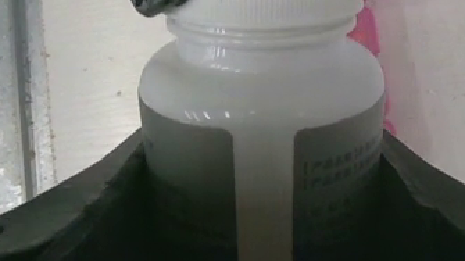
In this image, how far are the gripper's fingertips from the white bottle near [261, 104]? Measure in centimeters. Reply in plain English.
Measured at the fingertips, my distance to the white bottle near [261, 104] is 5.9 cm.
